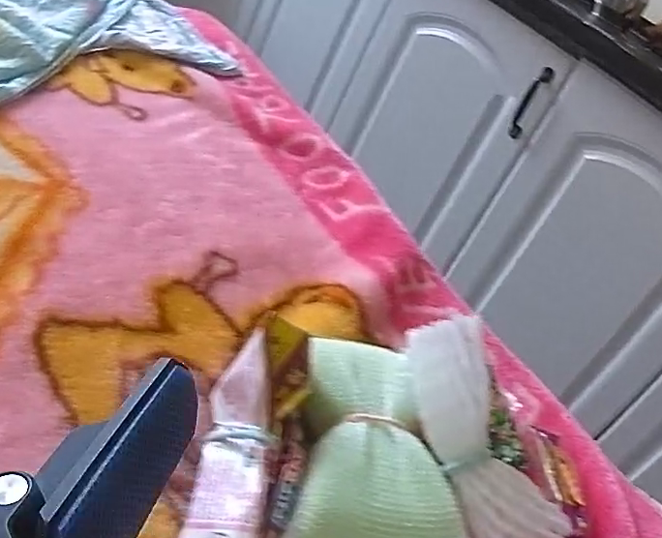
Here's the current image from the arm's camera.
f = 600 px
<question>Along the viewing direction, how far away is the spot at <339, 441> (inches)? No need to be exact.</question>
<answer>10 inches.</answer>
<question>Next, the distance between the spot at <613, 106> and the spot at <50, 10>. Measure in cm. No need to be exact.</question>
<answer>74 centimeters.</answer>
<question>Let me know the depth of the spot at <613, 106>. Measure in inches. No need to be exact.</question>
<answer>30 inches.</answer>
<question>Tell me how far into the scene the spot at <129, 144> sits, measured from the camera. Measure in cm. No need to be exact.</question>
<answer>42 centimeters.</answer>
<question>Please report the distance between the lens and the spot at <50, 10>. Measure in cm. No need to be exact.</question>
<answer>48 centimeters.</answer>
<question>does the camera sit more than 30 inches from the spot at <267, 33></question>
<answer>Yes.</answer>
